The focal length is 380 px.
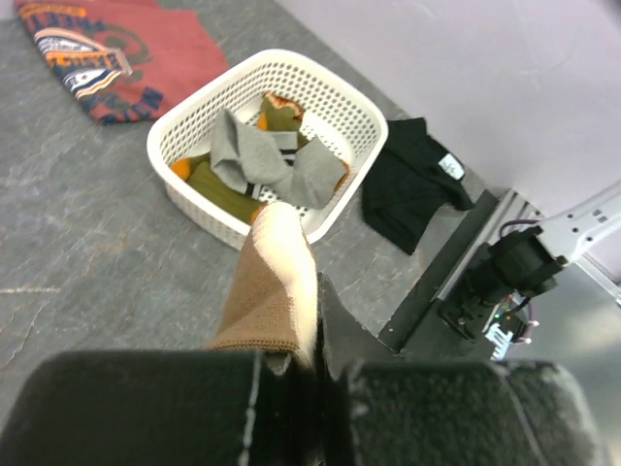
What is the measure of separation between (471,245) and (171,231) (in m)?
0.49

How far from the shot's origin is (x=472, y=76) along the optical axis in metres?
0.73

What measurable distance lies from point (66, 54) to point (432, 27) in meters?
0.63

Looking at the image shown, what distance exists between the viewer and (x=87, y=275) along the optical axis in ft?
1.35

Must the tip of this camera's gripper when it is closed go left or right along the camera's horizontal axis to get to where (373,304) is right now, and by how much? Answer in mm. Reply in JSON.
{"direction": "right", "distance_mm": 81}

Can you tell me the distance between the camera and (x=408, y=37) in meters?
0.77

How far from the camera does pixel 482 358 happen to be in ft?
1.77

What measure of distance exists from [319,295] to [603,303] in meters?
0.82

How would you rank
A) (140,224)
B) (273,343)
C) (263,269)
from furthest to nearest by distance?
(140,224), (263,269), (273,343)

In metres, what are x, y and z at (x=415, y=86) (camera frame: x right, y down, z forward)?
(0.213, -0.315, 0.805)

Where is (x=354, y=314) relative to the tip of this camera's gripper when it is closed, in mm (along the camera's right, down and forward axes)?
(53, 87, 358)

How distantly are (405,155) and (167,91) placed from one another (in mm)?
392

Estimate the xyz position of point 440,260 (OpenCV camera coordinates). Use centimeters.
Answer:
(20.5, 4.3, 62.6)

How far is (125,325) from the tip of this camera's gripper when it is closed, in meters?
0.33

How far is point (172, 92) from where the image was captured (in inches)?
22.00

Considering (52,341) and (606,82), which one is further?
(606,82)

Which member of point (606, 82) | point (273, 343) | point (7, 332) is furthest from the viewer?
point (606, 82)

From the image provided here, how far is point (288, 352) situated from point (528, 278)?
1.643ft

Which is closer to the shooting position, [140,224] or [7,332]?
[7,332]

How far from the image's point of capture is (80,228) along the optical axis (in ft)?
1.42

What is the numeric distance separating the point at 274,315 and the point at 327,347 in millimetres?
18

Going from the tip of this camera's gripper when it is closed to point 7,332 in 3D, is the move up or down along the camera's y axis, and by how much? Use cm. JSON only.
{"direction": "down", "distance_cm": 7.5}

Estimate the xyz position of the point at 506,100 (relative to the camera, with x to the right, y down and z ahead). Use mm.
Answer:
(363, -256, 719)

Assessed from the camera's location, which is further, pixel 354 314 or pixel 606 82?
pixel 606 82

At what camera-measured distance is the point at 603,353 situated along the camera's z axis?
0.64 m

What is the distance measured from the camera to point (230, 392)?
1.28 inches

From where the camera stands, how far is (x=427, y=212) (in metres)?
0.64
